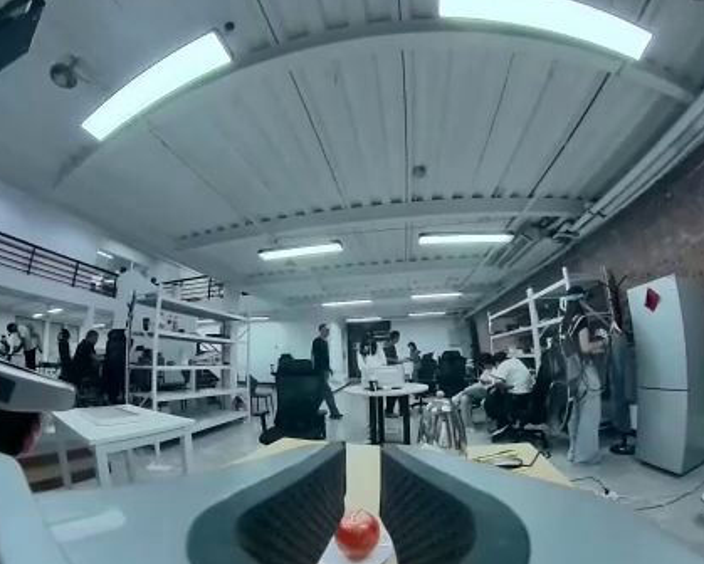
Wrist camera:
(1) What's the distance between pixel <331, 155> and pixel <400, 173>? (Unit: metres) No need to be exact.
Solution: 0.7
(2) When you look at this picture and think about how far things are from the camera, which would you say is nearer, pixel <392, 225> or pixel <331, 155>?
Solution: pixel <331, 155>
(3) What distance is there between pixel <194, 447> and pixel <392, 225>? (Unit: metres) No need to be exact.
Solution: 3.8
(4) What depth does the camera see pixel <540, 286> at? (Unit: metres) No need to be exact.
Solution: 3.8
